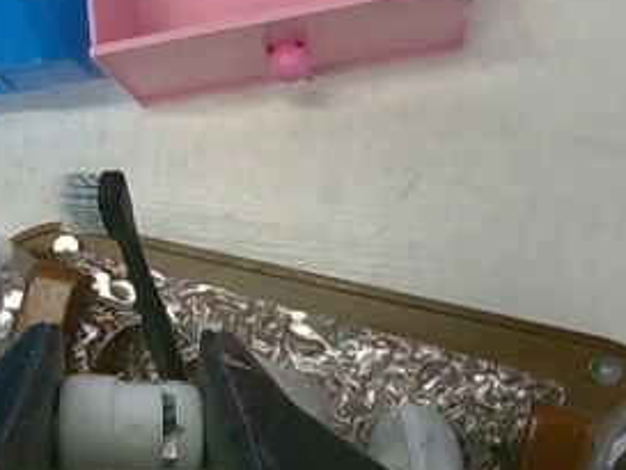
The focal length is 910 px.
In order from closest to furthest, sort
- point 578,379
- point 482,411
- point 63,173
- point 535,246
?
point 482,411, point 578,379, point 535,246, point 63,173

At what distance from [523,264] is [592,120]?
0.067 metres

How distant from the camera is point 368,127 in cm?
41.2

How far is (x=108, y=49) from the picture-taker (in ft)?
1.147

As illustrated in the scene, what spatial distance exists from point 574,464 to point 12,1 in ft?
1.082

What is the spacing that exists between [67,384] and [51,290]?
187 millimetres

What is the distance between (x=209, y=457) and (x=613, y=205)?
1.019 feet

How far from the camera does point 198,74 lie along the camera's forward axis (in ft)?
1.295

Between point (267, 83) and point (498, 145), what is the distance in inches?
4.12

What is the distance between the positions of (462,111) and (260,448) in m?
0.332

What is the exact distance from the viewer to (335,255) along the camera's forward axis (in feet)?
1.327

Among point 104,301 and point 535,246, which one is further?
point 535,246

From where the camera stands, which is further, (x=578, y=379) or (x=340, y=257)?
(x=340, y=257)

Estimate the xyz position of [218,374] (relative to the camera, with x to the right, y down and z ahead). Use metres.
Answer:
(-0.013, 0.018, 0.119)

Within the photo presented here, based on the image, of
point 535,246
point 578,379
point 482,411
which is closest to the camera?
point 482,411

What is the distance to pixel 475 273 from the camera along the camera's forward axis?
1.304 ft

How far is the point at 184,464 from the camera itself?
126 millimetres

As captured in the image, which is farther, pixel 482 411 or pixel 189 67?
pixel 189 67

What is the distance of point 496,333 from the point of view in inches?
14.47

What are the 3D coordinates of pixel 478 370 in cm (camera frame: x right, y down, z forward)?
(5.1, 4.3, 30.1)

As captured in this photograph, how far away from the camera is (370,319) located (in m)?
0.380

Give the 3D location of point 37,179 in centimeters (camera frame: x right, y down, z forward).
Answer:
(-13.3, -2.7, 42.3)

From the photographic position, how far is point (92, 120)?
42.5cm
